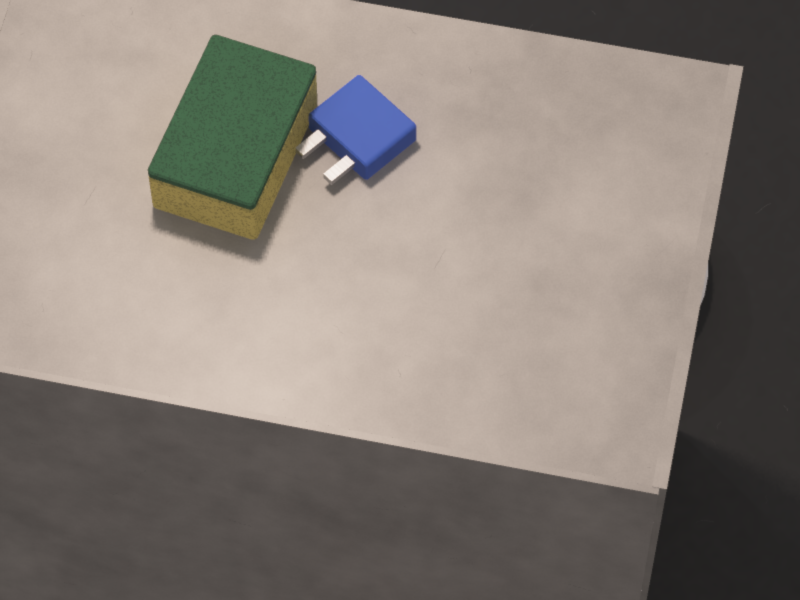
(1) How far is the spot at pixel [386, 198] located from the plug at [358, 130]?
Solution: Roughly 0.04 m in a straight line.
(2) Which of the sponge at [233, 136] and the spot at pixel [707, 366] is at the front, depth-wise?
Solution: It's the sponge at [233, 136].
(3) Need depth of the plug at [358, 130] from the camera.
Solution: Around 1.60 m.
